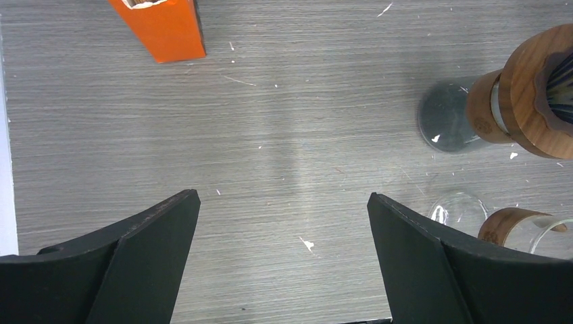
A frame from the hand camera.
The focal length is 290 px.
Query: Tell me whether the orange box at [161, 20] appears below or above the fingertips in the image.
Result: Above.
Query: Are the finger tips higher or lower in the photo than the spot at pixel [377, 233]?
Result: Higher.
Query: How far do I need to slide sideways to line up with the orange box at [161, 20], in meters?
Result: 0.096 m left.
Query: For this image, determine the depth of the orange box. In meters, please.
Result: 0.230 m.
